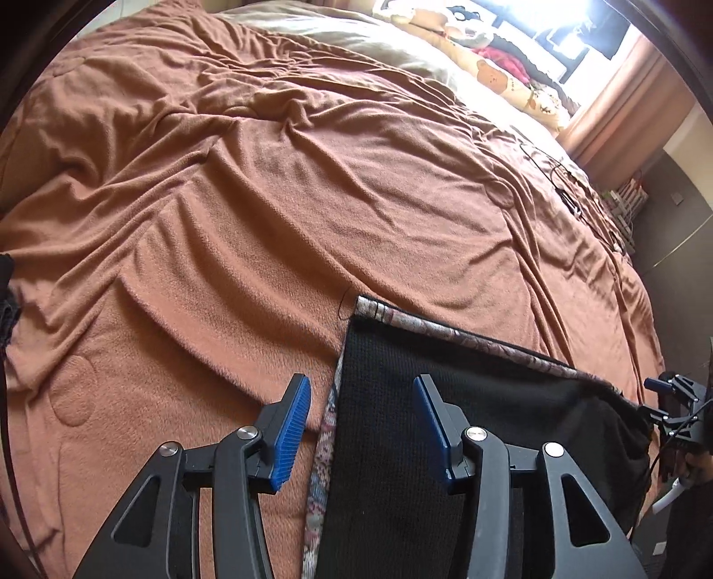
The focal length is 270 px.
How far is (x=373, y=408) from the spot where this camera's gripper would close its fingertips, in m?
0.04

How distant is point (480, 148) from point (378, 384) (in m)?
0.47

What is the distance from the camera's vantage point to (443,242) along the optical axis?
0.27 meters

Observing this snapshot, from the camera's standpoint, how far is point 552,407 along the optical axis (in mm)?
195

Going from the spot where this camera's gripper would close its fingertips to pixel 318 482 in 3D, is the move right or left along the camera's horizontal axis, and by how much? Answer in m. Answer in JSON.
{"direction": "left", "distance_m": 0.022}

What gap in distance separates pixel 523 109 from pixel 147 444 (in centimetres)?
176.1

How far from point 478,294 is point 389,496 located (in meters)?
0.20

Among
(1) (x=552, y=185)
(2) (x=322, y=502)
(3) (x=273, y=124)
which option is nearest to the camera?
(2) (x=322, y=502)

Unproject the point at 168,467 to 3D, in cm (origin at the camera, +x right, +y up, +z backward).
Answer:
(-5.5, -4.7, -5.5)

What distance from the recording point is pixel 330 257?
0.20 m

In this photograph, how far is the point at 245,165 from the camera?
22.6 cm

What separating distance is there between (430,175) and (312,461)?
338mm

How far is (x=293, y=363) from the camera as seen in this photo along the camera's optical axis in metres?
0.16

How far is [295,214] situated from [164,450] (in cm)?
20.3

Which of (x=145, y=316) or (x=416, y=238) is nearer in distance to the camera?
(x=145, y=316)

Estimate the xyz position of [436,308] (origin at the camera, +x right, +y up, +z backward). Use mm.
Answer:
(65, 0, -219)

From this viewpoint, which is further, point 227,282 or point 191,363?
point 227,282

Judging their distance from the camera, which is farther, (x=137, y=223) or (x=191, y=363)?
(x=137, y=223)

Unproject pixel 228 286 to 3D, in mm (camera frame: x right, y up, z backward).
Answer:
(-85, 14, -167)

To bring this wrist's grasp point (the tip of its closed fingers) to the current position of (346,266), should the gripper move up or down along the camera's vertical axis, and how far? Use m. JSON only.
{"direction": "up", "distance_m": 0.067}

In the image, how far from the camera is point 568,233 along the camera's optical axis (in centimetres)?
38.5

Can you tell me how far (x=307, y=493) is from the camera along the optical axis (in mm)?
128

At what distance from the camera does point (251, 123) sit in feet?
0.83

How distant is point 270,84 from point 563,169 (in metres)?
0.82

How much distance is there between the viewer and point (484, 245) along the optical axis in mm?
289

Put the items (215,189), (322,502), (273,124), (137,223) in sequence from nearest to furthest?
(322,502)
(137,223)
(215,189)
(273,124)

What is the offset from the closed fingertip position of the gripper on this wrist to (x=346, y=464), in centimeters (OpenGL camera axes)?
(-0.6, -5.5, -0.8)
